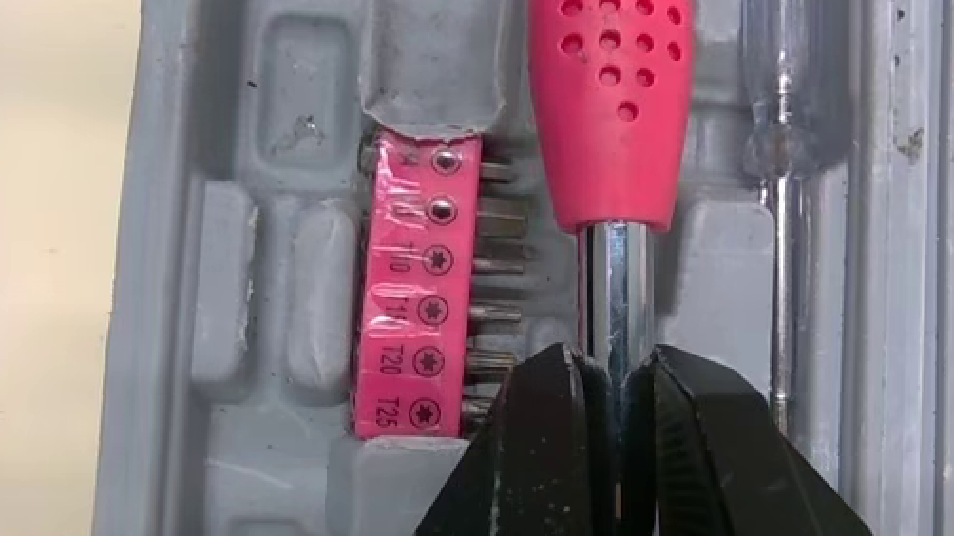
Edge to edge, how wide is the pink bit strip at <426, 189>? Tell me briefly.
Somewhere near 1.5 centimeters.

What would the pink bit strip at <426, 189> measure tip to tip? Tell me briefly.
Somewhere around 4.4 centimeters.

